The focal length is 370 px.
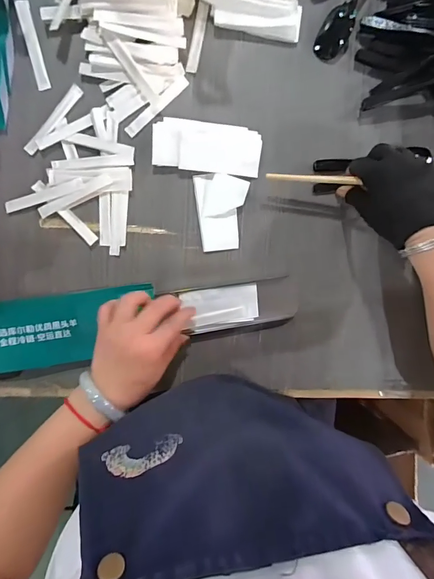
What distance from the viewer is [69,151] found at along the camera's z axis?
0.418 meters

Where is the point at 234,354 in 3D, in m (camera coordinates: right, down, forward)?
(0.022, 0.082, 0.465)

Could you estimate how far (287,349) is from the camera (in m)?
0.472

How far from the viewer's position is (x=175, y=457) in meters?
0.284

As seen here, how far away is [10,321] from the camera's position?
423mm

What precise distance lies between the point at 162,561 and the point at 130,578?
0.019 m

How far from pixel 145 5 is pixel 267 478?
1.514 ft

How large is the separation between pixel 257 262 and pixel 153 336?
6.53 inches

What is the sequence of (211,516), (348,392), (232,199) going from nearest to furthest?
(211,516)
(232,199)
(348,392)

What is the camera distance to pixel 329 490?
0.819 feet

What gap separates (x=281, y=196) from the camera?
1.486 feet

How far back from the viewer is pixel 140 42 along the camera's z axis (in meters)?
0.404

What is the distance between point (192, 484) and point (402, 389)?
349mm

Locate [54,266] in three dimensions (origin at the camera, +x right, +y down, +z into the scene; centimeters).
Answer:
(-19.1, -2.7, 43.2)

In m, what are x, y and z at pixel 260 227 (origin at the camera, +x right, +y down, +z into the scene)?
(0.054, -0.077, 0.456)

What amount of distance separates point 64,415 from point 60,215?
0.716ft

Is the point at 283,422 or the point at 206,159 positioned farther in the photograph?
the point at 206,159

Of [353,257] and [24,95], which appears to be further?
[353,257]

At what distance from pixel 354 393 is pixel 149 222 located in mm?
345

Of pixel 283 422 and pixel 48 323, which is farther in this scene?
pixel 48 323

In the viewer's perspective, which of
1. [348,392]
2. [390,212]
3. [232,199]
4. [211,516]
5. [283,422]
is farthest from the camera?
[348,392]

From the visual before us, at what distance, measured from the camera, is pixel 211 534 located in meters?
0.228

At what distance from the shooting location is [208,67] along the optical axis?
428mm
